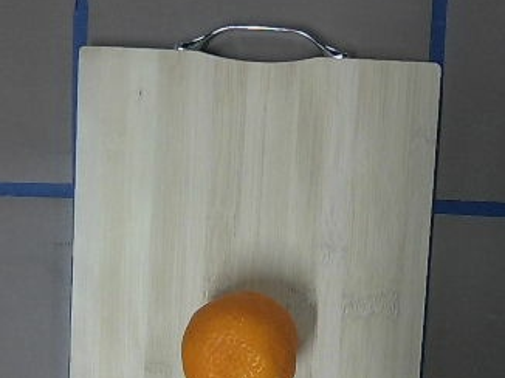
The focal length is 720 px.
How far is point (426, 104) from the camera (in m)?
0.473
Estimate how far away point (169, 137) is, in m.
0.485
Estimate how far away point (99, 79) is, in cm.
48.5
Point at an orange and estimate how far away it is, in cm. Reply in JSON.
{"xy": [240, 338], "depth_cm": 42.2}
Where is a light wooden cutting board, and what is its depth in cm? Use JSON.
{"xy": [274, 178], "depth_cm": 48.3}
